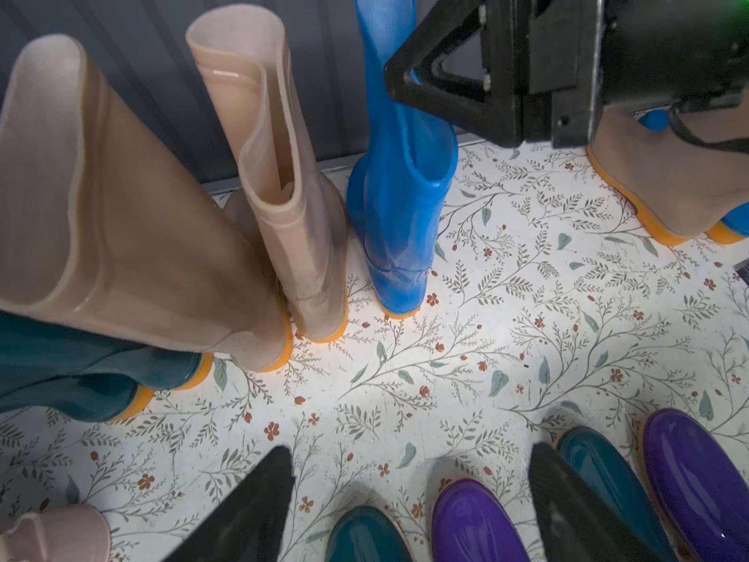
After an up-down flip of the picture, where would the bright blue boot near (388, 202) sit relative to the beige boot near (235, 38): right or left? Right
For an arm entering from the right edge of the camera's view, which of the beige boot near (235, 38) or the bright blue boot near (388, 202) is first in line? The bright blue boot
